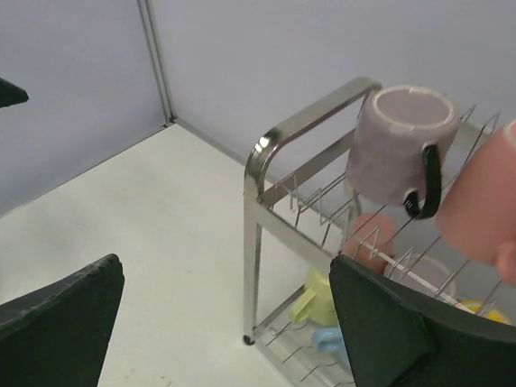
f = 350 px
TCP lateral offset to the yellow cup seen at (314, 306): right 5.2 inches
required lateral move for the mauve mug seen at (408, 124): right
the mauve mug seen at (408, 124) forward distance from tips along the gripper's axis: 6.7 inches
the yellow cup seen at (314, 306) distance along gripper axis: 6.3 inches
